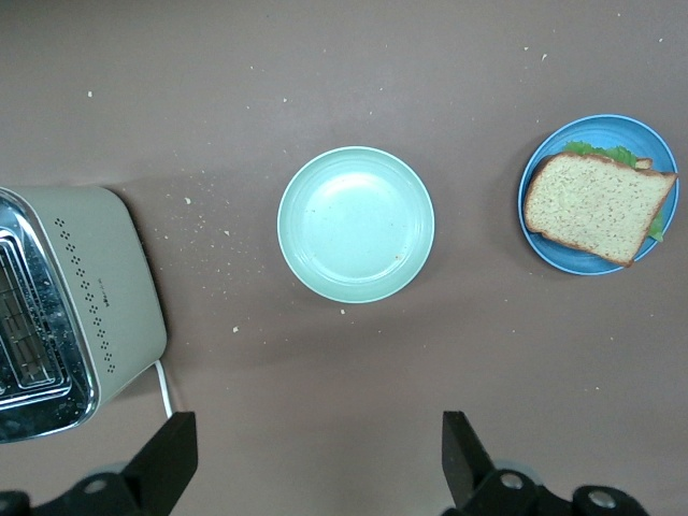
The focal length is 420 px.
> How wide should I open the fingers to get around the slice at (596, 204)?
14 cm
> How far away from the viewer does the slice at (596, 204) sit?
48 cm
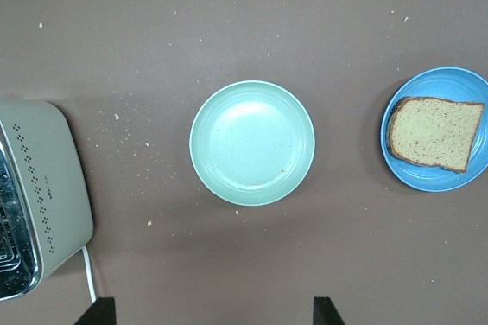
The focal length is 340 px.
> How far away from the viewer does the blue plate at (453, 83) sit?
53 cm
